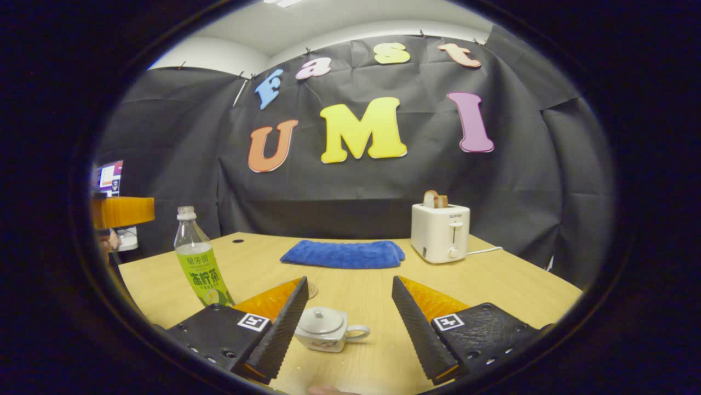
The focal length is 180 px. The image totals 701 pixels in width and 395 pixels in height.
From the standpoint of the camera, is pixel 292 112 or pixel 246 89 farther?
pixel 246 89

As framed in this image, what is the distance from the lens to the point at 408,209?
632mm

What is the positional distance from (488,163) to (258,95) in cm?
138.2

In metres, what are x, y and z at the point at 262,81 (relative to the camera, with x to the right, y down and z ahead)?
(-0.658, -0.995, 0.853)

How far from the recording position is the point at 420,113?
584 millimetres

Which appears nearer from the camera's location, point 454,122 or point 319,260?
point 319,260

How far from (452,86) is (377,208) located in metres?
0.719

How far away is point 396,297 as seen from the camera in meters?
0.122

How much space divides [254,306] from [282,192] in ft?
2.416

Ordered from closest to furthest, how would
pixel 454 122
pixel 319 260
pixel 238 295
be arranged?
pixel 238 295
pixel 319 260
pixel 454 122

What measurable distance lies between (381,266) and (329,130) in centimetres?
64.2

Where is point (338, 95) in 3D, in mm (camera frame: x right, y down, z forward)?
(-66, -579, 695)

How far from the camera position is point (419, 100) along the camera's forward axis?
0.584 meters

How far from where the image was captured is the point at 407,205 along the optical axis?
630mm

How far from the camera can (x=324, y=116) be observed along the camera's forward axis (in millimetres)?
716

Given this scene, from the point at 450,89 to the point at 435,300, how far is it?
0.863 metres

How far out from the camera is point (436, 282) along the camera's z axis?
317 mm

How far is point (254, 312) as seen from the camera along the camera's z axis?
7.3 centimetres

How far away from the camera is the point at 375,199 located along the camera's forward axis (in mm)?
657

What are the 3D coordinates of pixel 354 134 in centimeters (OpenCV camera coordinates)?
(0.9, -31.6, 67.7)

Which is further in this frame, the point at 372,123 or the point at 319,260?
the point at 372,123

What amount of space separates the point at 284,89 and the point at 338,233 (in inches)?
38.95

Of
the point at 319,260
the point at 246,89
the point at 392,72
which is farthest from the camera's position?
the point at 246,89
